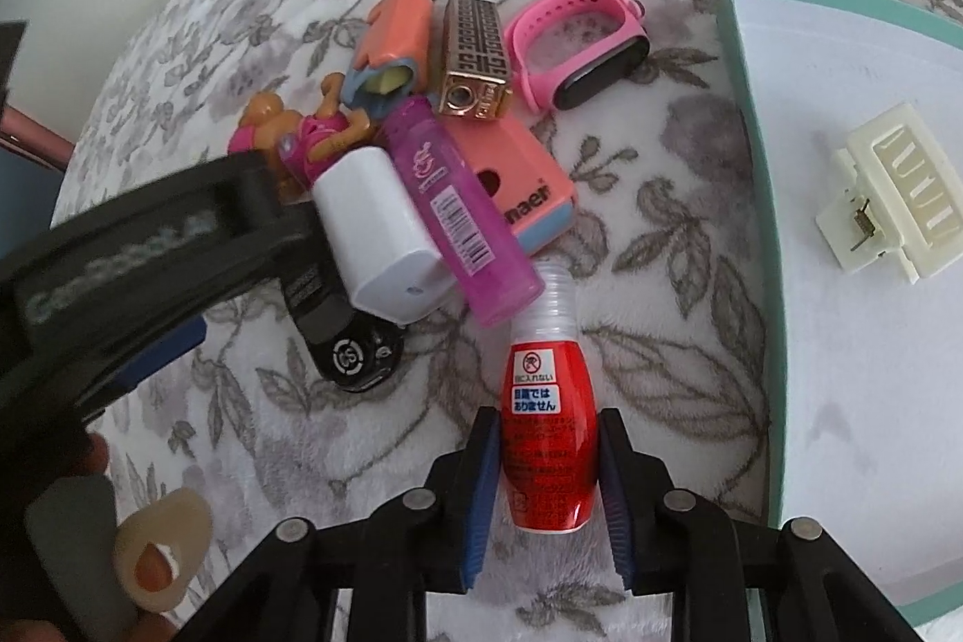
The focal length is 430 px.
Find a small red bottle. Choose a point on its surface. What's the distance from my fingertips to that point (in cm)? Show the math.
Where the fingertips would meet: pixel (546, 424), depth ≈ 12.9 cm
Small red bottle: pixel (548, 411), depth ≈ 10.7 cm
Forward = object depth − fingertip depth = 10.7 − 12.9 = -2.2 cm
Right of the fingertips ≈ 0.0 cm
Down from the fingertips ≈ -1.0 cm
Total distance = √(forward² + right² + down²) = √((-2.2)² + 0.0² + (-1.0)²) = 2.4 cm
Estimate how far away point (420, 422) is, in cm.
13.7
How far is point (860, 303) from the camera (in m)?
0.112
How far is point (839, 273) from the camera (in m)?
0.115
